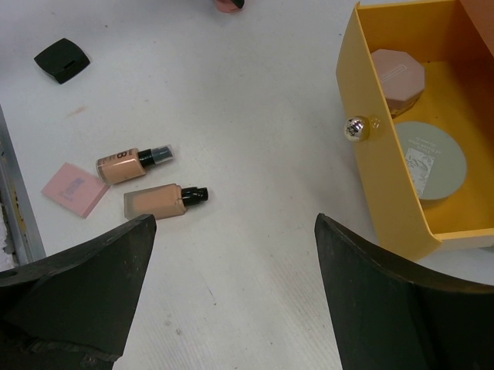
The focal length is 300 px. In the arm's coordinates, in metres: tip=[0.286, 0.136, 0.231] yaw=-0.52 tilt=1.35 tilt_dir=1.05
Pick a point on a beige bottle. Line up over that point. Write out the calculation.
Beige bottle: pixel (167, 200)
Spot straight below the gripper: (247, 288)
Offset right in the image ~ -0.094 m
Offset up in the image ~ 0.095 m
Image right, in the arm's axes = (cos(yaw), sin(yaw)) = (cos(-0.52), sin(-0.52)) = (0.868, -0.497)
Image up, in the arm's axes = (-sin(yaw), cos(yaw)) = (0.497, 0.868)
Move = offset right * image right + offset up * image up = -0.094 * (0.868, -0.497) + 0.095 * (0.497, 0.868) = (-0.034, 0.129) m
Target = tip + move = (0.286, 0.136) + (-0.034, 0.129) = (0.252, 0.265) m
Distance to move = sqrt((-0.034)**2 + 0.129**2) = 0.133 m
Lined up to begin with (within 0.02 m)? 0.133 >= 0.02, so no
